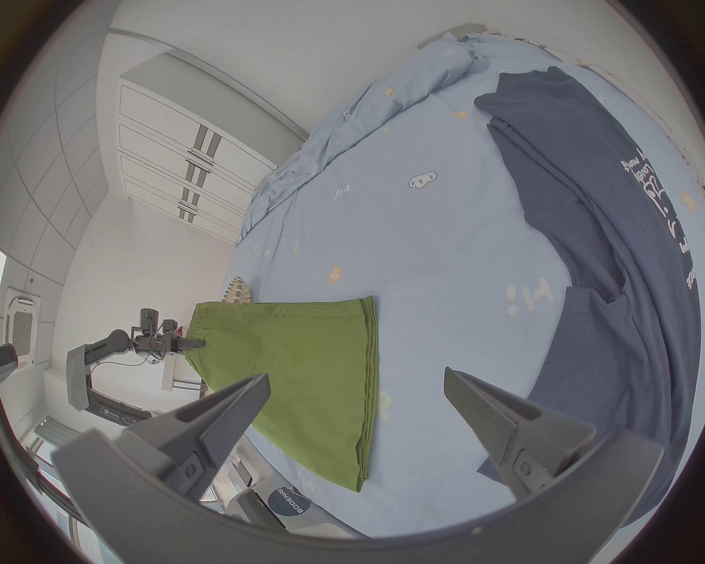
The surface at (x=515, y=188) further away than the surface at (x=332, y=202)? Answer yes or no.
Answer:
No.
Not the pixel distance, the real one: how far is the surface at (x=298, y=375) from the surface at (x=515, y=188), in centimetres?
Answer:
Roughly 44.0 cm.
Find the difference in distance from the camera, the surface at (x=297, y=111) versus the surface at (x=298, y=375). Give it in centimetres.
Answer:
Roughly 89.6 cm.
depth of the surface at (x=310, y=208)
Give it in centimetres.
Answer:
Roughly 56.4 cm.
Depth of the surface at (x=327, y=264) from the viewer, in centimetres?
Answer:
Roughly 39.6 cm.
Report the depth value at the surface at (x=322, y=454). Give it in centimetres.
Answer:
Roughly 21.6 cm.
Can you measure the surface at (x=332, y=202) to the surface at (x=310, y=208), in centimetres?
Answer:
Roughly 11.8 cm.
